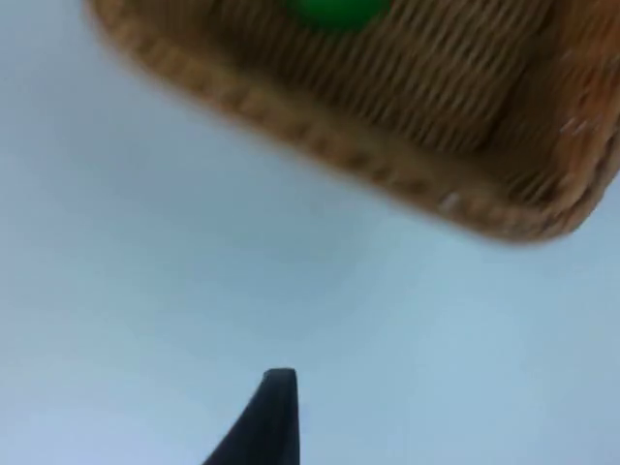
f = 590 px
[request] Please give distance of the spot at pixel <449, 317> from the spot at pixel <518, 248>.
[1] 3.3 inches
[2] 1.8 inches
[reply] 2
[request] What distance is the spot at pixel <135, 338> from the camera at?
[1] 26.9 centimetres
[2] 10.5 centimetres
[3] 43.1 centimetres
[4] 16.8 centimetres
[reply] 1
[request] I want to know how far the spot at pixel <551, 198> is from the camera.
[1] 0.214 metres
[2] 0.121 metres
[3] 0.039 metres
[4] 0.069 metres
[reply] 1
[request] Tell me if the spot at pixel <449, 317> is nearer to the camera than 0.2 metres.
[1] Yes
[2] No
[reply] 2
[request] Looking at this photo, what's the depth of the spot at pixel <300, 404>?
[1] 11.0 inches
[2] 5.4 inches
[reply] 1
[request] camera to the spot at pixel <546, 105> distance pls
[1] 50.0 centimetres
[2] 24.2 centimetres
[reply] 2
